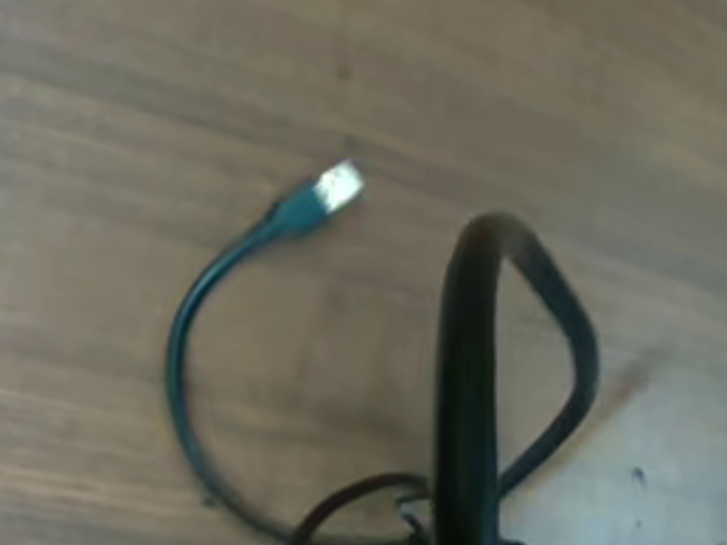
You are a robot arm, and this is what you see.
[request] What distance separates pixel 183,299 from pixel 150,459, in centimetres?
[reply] About 5.8 cm apart.
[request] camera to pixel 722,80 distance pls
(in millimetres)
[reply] It's roughly 450 mm from the lens.
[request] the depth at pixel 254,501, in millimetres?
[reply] Maybe 347 mm.
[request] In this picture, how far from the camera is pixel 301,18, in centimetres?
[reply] About 36.1 cm.
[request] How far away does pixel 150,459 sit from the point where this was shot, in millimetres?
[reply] The camera is 333 mm from pixel 150,459.
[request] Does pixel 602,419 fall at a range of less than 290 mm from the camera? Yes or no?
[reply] No
